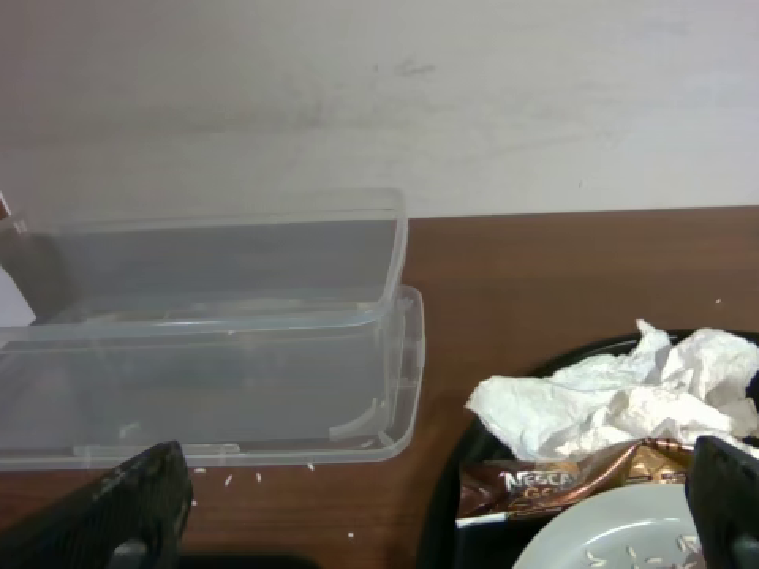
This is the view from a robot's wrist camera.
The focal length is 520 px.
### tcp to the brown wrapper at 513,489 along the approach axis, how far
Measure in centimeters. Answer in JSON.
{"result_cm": 11.9}

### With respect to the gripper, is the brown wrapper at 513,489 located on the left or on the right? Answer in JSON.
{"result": "right"}

